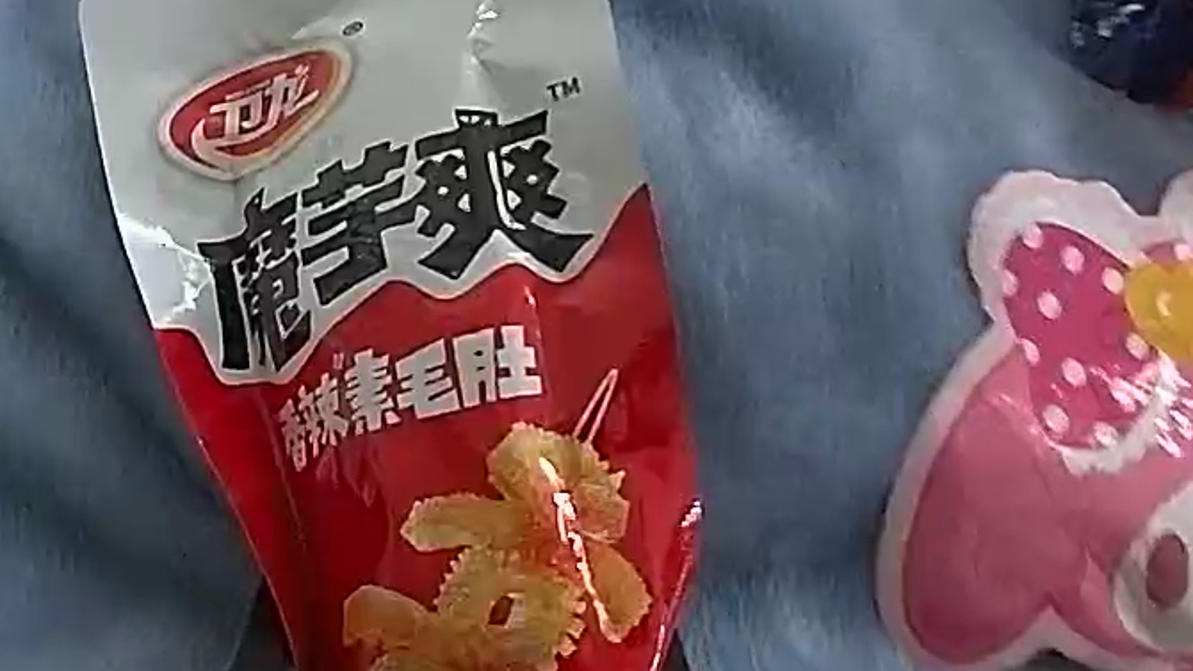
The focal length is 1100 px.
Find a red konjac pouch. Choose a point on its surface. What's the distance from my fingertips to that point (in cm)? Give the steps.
Where the fingertips would meet: pixel (444, 606), depth ≈ 13.1 cm
Red konjac pouch: pixel (369, 152), depth ≈ 11.0 cm
Ahead = object depth - fingertip depth = 11.0 - 13.1 = -2.1 cm
Right of the fingertips ≈ -0.8 cm
Down from the fingertips ≈ -5.2 cm
Straight-line distance = √(ahead² + right² + down²) = √((-2.1)² + (-0.8)² + (-5.2)²) = 5.7 cm
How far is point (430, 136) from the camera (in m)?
0.108
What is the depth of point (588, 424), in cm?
9.7
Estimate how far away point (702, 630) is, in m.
0.117
